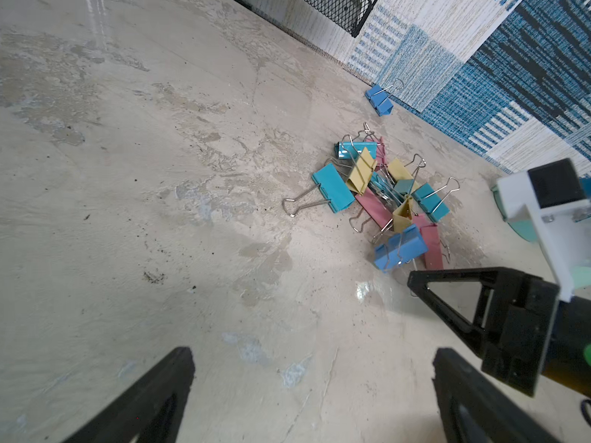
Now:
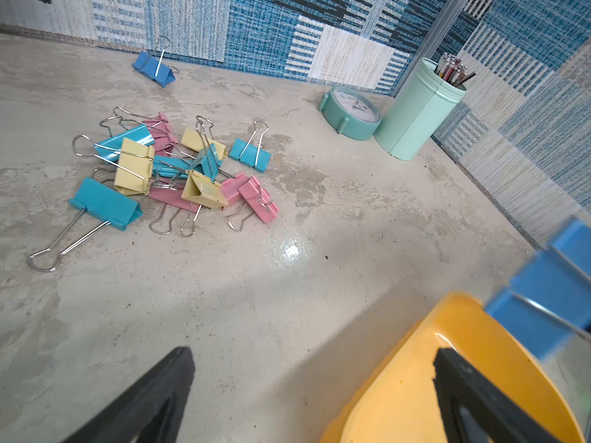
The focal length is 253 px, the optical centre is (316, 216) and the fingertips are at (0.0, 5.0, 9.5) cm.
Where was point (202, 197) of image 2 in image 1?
[408, 221]
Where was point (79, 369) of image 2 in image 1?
[290, 297]
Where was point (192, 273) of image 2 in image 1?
[368, 275]
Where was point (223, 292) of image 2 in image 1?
[384, 306]
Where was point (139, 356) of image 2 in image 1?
[323, 316]
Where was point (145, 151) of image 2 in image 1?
[372, 163]
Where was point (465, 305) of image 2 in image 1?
out of view
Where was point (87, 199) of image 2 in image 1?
[324, 178]
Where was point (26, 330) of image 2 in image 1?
[271, 248]
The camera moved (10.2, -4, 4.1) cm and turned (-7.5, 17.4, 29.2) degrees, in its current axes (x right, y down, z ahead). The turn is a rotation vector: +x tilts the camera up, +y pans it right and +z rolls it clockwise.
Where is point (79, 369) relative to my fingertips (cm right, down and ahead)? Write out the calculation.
Same point in image 1: (290, 297)
Lens distortion: small
Corrected for the turn = (290, 297) rotated by (7.5, -17.4, -29.2) degrees = (250, 288)
Disparity in x = 250 - 79 = 171 px
Pixels from centre = 250 - 316 = -66 px
Depth = (focal length × move right - pixels from centre × move ahead) / disparity = (253 × 10.2 - (-66) × 4.1) / 171 = (2580.6 - (-270.6)) / 171 = 2851.2 / 171 = 16.7 cm
Right of the camera ≈ -15.6 cm
Down from the camera ≈ 9.5 cm
Offset = (right, down, depth) - fingertips = (-15.6, 9.5, 16.7) - (0.0, 5.0, 9.5) = (-15.6, 4.5, 7.2) cm
Between the fingers? no
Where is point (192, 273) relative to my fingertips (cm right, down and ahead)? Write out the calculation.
Same point in image 1: (368, 275)
Lens distortion: small
Corrected for the turn = (368, 275) rotated by (7.5, -17.4, -29.2) degrees = (306, 228)
Disparity in x = 306 - 192 = 114 px
Pixels from centre = 306 - 316 = -10 px
Depth = (focal length × move right - pixels from centre × move ahead) / disparity = (253 × 10.2 - (-10) × 4.1) / 114 = (2580.6 - (-41)) / 114 = 2621.6 / 114 = 23.0 cm
Right of the camera ≈ -11.2 cm
Down from the camera ≈ 4.9 cm
Offset = (right, down, depth) - fingertips = (-11.2, 4.9, 23.0) - (0.0, 5.0, 9.5) = (-11.2, -0.1, 13.5) cm
Between the fingers? no
